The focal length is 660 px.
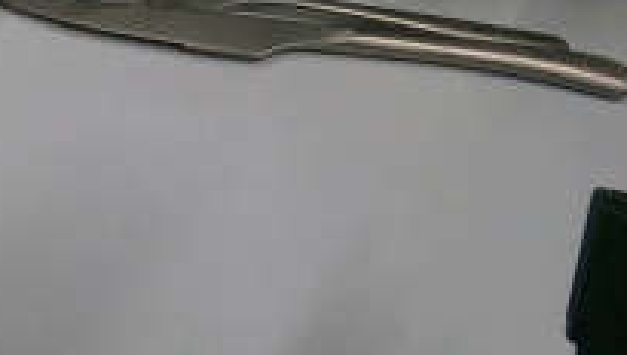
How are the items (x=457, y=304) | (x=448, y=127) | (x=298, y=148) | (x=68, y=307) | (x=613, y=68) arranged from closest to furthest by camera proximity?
(x=68, y=307) → (x=457, y=304) → (x=298, y=148) → (x=448, y=127) → (x=613, y=68)

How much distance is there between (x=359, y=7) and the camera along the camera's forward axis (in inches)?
9.82

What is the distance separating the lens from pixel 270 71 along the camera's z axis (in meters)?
0.228

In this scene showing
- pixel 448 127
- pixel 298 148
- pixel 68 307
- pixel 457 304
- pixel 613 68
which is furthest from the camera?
pixel 613 68

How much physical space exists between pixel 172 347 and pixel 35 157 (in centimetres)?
6.9

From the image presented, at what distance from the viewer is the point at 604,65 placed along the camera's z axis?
0.259 m

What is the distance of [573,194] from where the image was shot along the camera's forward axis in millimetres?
225

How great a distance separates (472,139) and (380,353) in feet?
0.294

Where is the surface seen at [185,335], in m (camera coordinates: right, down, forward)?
(-0.031, 0.038, 0.158)

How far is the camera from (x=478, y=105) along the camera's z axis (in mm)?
242

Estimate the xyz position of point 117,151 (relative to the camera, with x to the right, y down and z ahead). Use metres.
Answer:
(-0.057, -0.008, 0.188)

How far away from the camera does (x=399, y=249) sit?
19.3cm

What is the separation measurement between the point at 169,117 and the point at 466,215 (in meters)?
0.093

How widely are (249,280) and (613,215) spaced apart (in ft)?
0.350

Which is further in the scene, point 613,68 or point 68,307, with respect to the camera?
point 613,68

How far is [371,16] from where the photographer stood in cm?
24.8

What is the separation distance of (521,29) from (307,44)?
0.086m

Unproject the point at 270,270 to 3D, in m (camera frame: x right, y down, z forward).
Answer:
(-0.012, 0.025, 0.176)

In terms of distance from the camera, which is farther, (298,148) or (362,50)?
(362,50)

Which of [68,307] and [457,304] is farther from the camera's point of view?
[457,304]

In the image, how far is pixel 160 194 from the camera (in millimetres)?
182

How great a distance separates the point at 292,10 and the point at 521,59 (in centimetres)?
8.3

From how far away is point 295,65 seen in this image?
232 millimetres
